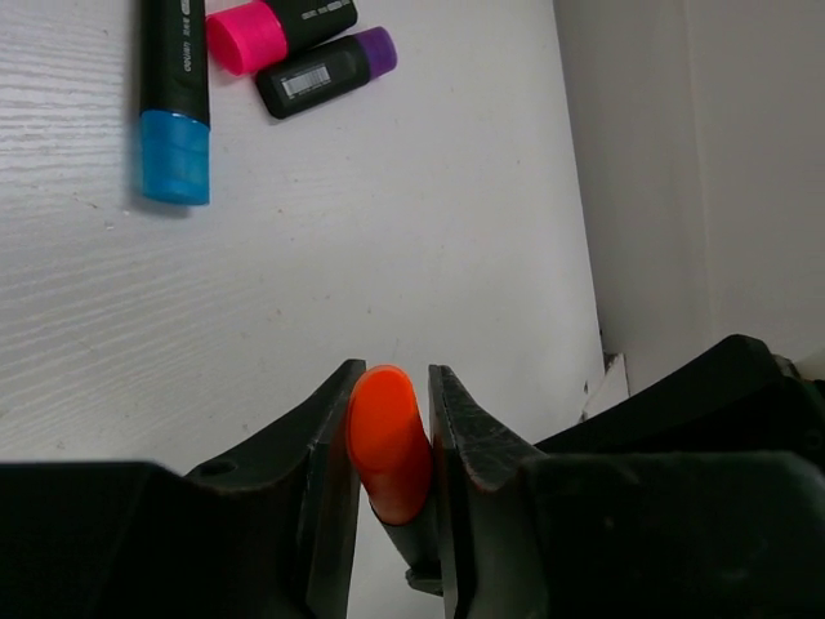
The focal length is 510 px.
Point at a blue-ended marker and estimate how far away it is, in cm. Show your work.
Position in the image: (173, 31)
Endpoints: (141, 103), (208, 103)
Size in pixels = 208 - 141 = 67 px
Actual size: about 2.5 cm
Distance = focal length * actual size / size in pixels = 510 * 2.5 / 67 = 19.0 cm
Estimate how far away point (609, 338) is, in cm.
77.0
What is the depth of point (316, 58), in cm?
26.0
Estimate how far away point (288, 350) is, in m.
0.255
